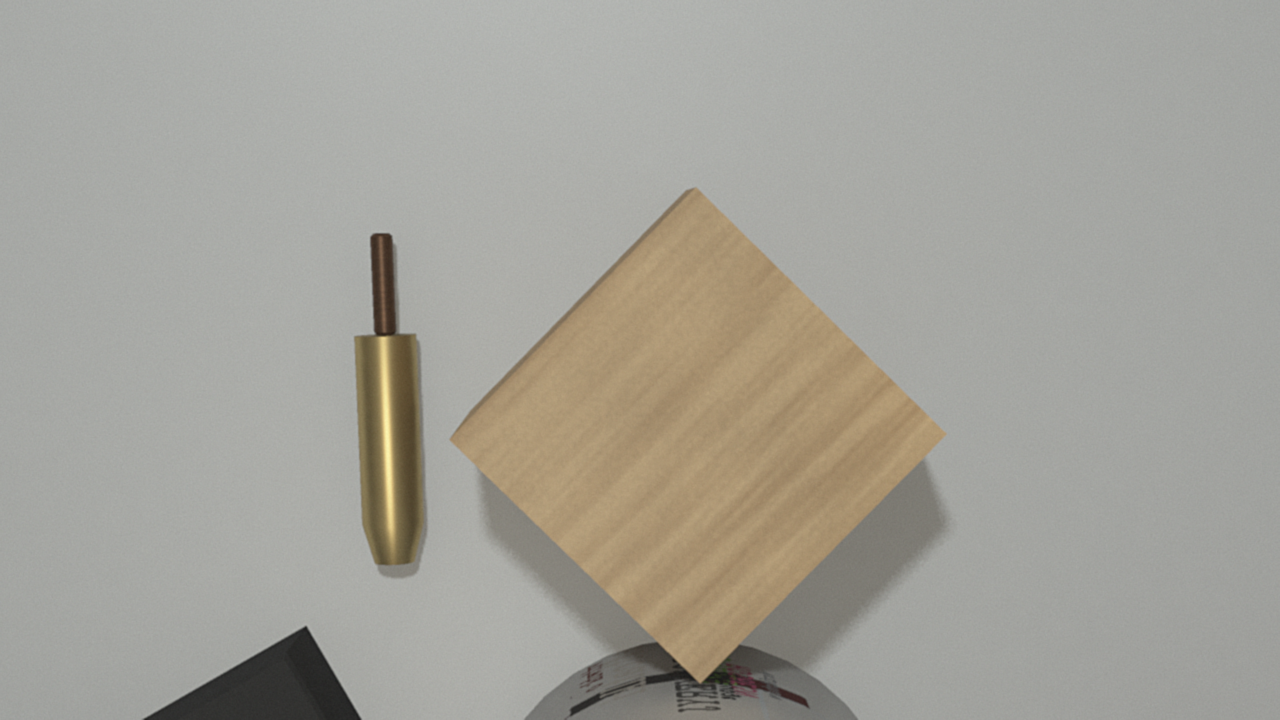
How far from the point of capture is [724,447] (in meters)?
0.37

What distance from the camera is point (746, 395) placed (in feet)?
1.21

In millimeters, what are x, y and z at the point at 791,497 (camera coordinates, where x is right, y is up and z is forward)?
(24, -21, 368)

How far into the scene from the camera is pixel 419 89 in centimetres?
41.9

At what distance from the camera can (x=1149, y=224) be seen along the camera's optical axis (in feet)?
1.38

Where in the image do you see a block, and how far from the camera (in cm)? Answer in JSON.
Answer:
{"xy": [696, 434], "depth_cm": 36.8}

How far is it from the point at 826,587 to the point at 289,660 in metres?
0.10

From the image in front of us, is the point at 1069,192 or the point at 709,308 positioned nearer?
the point at 709,308

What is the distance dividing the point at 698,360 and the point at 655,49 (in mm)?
76

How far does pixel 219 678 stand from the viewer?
418mm

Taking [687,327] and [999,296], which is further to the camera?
[999,296]

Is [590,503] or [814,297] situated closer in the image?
[590,503]

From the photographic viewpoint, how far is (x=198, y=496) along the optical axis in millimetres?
423

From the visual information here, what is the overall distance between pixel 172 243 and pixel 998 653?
0.543ft

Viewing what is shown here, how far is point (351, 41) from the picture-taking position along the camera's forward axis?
0.42 m

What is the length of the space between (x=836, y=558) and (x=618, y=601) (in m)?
0.07

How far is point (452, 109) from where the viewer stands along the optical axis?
16.49 inches

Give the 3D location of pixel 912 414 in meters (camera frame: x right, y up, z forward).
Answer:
(0.043, -0.009, 0.368)
